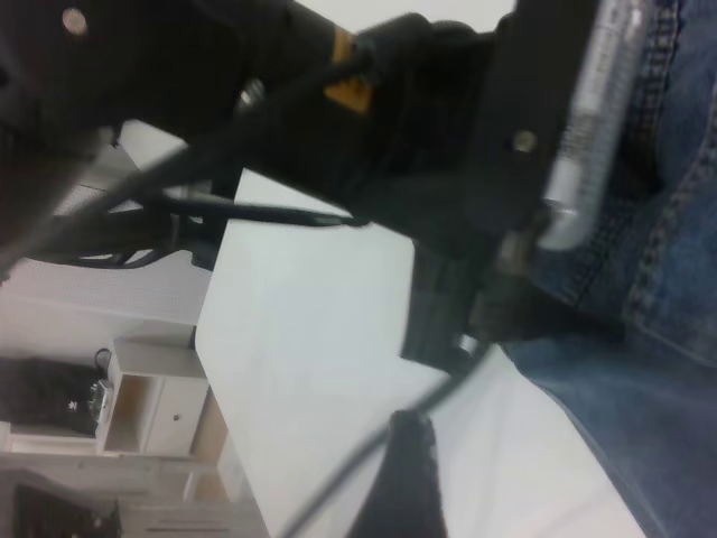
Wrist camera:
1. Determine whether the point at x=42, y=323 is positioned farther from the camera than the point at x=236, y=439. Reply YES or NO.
YES
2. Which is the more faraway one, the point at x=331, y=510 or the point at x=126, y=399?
Between the point at x=331, y=510 and the point at x=126, y=399, the more distant from the lens is the point at x=126, y=399.
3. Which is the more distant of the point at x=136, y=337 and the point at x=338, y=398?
When the point at x=136, y=337 and the point at x=338, y=398 are compared by camera distance, the farther is the point at x=136, y=337.
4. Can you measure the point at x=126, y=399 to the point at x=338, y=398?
A string stretched from the point at x=126, y=399 to the point at x=338, y=398 would measure 130.7 in.
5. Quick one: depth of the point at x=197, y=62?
The camera sees the point at x=197, y=62 at a depth of 7.5 in.
